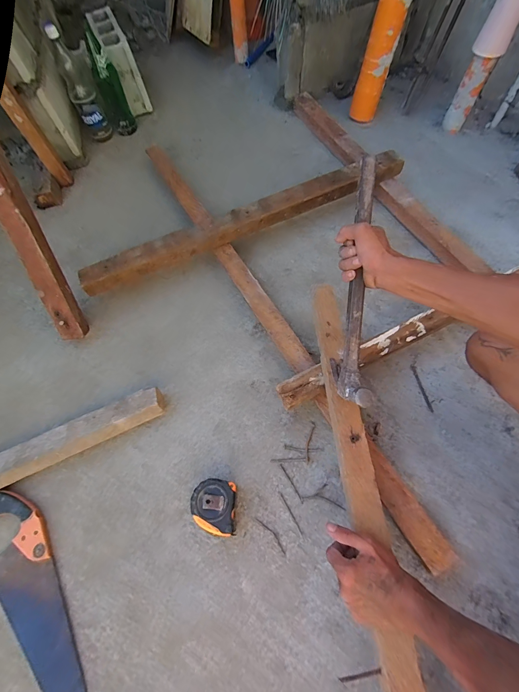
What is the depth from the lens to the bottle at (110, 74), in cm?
98.8
